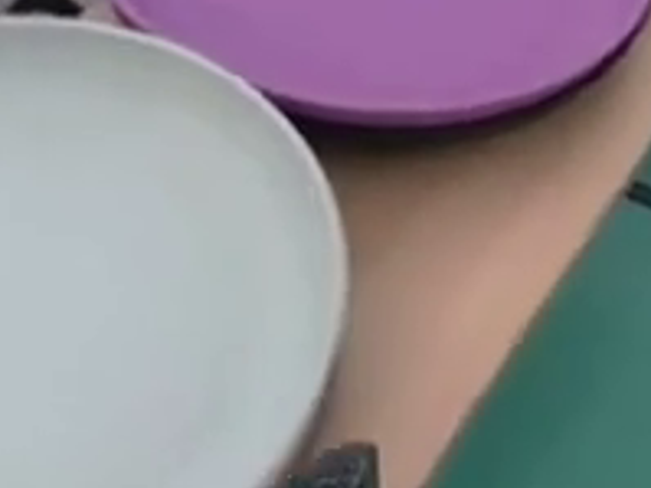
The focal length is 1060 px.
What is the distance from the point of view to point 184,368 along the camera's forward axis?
0.285 m

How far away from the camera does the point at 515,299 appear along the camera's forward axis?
1.046 feet

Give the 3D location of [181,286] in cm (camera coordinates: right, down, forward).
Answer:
(-3.8, 1.2, 30.0)

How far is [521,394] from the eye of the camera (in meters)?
0.456

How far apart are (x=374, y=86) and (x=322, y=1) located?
0.143 feet

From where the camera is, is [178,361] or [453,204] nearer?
[178,361]

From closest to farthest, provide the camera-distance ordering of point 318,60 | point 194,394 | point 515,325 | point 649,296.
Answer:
point 194,394, point 515,325, point 318,60, point 649,296

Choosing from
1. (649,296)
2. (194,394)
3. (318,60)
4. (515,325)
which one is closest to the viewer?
(194,394)

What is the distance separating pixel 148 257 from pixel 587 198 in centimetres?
13.9

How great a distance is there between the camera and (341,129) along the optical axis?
1.176 ft

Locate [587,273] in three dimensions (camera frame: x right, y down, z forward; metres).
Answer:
(0.125, 0.014, 0.492)

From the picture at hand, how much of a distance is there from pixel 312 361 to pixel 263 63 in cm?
11.6

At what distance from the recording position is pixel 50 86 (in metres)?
0.328

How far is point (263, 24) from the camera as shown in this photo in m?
0.354

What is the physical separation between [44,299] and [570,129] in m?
0.177

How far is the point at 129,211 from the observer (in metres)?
0.315

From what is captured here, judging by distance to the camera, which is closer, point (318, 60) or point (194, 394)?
point (194, 394)

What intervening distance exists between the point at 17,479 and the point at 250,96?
0.120 m

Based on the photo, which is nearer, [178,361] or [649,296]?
[178,361]

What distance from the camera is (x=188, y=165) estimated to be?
12.45 inches

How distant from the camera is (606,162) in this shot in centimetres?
34.9

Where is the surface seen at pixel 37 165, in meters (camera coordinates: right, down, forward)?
(-0.081, -0.022, 0.323)

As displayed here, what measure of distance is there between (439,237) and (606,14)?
0.321ft
